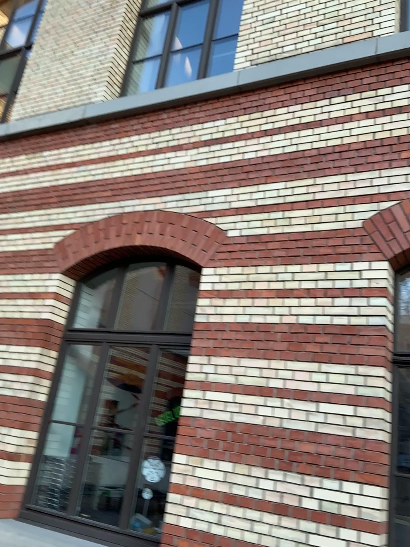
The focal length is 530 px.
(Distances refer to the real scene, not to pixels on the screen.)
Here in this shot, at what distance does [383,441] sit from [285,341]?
3.15 ft

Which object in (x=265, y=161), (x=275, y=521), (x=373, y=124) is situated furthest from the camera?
(x=265, y=161)

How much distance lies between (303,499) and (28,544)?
2.41 metres

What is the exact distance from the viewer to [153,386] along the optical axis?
475 cm

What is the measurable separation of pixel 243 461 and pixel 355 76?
3322 millimetres

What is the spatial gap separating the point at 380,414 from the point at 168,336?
197cm

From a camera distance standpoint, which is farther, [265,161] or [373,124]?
[265,161]

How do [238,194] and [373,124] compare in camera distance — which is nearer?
[373,124]

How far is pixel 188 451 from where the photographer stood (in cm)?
412

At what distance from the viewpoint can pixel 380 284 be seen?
3917mm

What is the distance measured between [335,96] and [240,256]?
164 cm

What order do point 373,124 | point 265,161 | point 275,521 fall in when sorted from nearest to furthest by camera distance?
point 275,521 < point 373,124 < point 265,161

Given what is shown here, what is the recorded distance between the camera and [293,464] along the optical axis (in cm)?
374

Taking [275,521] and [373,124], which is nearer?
[275,521]

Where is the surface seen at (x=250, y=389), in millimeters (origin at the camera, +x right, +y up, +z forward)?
(346, -874, 4054)

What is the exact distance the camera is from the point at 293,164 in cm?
459

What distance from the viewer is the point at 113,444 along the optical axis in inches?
189

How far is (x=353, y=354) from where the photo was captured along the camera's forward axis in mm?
3814

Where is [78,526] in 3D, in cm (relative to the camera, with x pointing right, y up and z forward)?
(-110, -219, 470)

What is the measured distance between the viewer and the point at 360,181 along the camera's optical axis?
4214 millimetres

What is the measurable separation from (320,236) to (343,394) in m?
1.24

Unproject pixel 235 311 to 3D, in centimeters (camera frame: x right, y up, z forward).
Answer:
(25, -31, 434)

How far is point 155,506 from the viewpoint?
4.24 meters
